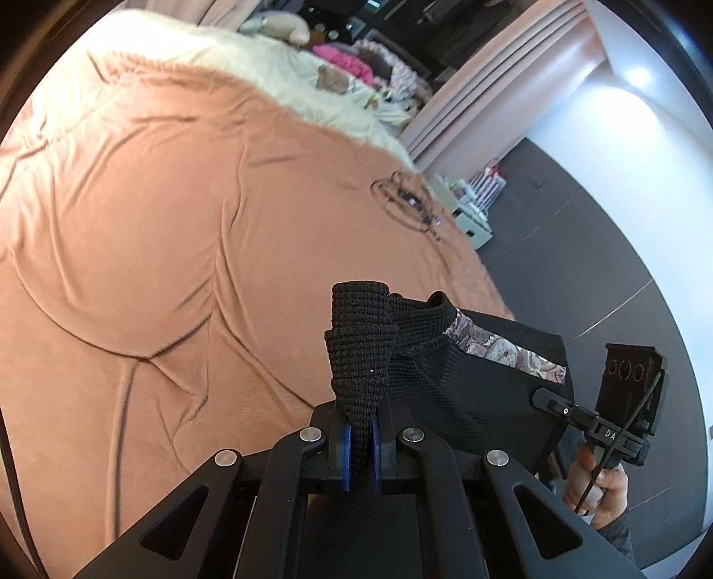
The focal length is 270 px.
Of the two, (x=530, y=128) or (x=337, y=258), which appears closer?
(x=337, y=258)

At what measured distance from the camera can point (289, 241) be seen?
37.6 cm

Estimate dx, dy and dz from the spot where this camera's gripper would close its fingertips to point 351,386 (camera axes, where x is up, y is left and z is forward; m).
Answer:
(0.007, 0.002, -0.035)

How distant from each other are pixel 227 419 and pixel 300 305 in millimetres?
161

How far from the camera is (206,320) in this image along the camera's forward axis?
238mm

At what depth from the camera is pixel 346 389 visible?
9.5 centimetres

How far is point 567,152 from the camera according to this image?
1.18 m

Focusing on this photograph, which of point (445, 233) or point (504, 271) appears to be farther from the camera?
point (504, 271)

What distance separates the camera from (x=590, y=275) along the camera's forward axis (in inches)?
42.79

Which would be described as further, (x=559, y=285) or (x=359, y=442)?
(x=559, y=285)

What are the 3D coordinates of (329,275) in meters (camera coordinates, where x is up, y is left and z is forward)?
(0.047, 0.040, 0.385)

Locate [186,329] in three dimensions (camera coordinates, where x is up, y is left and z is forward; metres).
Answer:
(-0.019, 0.158, 0.219)

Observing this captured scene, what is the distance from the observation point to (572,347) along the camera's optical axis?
113.2 centimetres

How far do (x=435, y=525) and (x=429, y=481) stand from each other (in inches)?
0.57

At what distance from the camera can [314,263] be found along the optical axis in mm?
380

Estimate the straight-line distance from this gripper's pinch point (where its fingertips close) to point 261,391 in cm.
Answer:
14.3

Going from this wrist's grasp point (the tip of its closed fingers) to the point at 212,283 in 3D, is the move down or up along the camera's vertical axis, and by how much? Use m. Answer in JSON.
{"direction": "up", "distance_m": 0.062}

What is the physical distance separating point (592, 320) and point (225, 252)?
5.263 feet

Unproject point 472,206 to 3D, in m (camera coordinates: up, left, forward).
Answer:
(0.627, -0.711, 1.505)

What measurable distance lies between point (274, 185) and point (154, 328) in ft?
1.10

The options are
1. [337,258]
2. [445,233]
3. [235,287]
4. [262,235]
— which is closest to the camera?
[235,287]

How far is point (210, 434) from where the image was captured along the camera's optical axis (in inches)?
7.22

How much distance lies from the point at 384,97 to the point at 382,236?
119.7cm

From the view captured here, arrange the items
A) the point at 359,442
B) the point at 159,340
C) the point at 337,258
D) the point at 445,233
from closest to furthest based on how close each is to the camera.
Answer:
the point at 359,442, the point at 159,340, the point at 337,258, the point at 445,233

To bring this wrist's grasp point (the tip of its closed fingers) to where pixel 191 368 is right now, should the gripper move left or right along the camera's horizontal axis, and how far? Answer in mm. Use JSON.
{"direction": "left", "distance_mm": 144}

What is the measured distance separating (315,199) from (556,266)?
144.4 centimetres

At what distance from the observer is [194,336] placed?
222 millimetres
